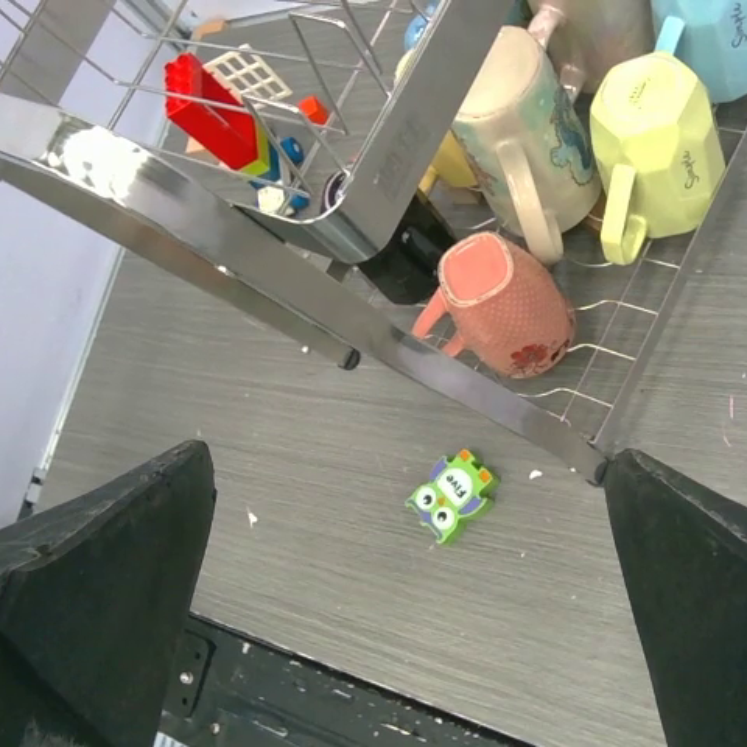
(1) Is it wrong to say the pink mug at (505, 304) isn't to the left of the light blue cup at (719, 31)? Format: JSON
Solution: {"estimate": "yes"}
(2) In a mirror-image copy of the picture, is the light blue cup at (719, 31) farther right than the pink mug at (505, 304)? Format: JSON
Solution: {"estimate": "no"}
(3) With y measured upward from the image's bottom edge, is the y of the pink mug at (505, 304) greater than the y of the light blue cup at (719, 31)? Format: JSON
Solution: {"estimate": "no"}
